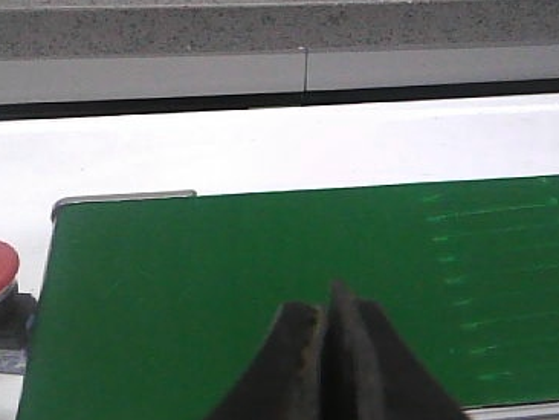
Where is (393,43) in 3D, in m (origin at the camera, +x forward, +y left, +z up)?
(0.568, -0.088, 0.128)

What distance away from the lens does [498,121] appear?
23.20 inches

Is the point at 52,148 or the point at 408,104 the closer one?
the point at 52,148

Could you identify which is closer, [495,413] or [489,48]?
[495,413]

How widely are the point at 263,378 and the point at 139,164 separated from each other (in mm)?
477

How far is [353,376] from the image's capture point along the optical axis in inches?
3.80

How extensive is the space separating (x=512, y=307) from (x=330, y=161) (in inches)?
8.53

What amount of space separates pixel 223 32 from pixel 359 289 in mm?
252

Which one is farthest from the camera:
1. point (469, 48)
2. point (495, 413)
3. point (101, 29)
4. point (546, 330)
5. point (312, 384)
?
point (469, 48)

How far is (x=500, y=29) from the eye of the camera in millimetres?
564

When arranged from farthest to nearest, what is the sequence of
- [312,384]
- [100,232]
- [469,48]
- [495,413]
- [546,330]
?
1. [469,48]
2. [100,232]
3. [546,330]
4. [495,413]
5. [312,384]

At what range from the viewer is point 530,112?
1.964 feet

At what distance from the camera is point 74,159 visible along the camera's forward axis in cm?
55.9

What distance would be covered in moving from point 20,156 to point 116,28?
0.386 ft

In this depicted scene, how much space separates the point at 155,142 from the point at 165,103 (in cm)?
4.4

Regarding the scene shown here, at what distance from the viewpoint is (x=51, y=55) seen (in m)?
0.56

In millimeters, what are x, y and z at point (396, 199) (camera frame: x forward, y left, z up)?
(431, -68, 6)

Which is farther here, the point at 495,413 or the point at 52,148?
the point at 52,148

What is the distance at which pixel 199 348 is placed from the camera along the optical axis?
14.27 inches

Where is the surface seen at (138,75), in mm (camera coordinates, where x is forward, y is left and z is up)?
(579, 108, 103)

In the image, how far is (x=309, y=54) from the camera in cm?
57.5

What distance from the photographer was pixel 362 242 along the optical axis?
409mm

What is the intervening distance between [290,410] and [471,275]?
32.4 centimetres
